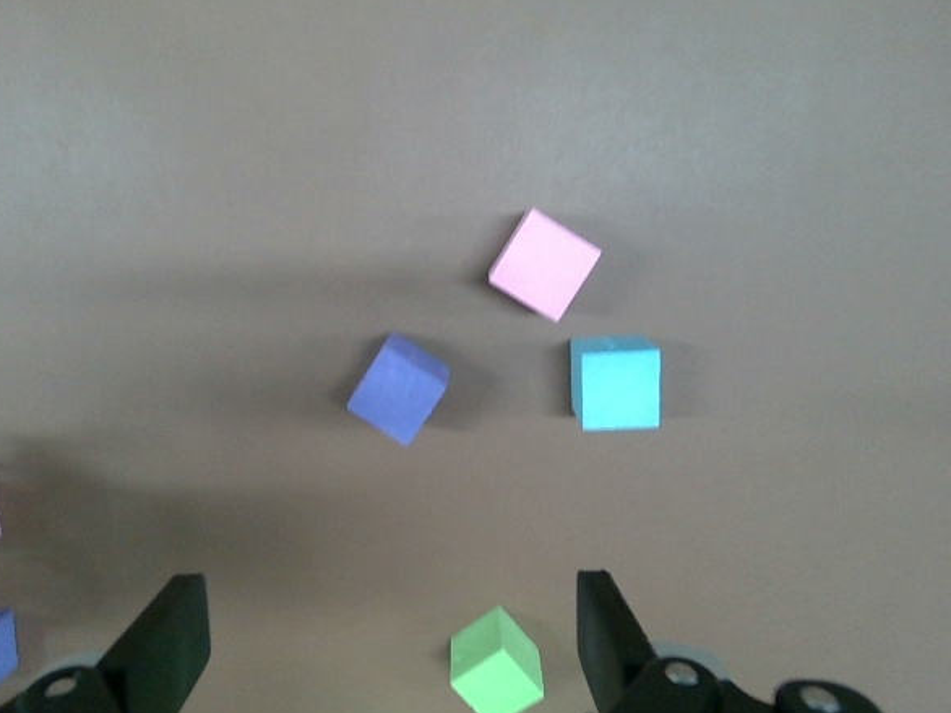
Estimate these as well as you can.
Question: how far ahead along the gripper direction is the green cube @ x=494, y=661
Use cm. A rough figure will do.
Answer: 35 cm.

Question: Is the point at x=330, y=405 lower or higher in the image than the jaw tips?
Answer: Higher.

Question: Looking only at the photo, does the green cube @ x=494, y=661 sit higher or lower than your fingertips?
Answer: Lower.

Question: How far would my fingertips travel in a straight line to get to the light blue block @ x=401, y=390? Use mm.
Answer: 327 mm.

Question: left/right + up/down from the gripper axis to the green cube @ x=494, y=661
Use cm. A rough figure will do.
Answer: Right by 6 cm, then down by 25 cm.

